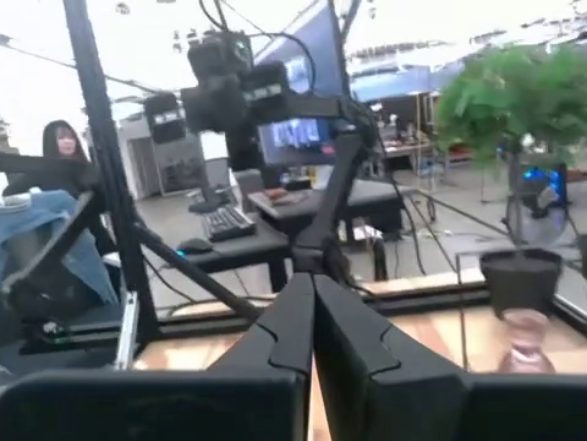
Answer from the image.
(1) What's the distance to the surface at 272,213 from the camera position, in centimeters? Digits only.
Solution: 125.8
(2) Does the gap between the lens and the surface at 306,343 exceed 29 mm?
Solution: Yes.
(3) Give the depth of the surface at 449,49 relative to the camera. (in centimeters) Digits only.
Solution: 443.3
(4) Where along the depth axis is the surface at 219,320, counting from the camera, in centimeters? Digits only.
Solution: 80.3
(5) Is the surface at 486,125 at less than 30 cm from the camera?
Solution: No.
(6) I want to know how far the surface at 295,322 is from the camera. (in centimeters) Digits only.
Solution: 7.4
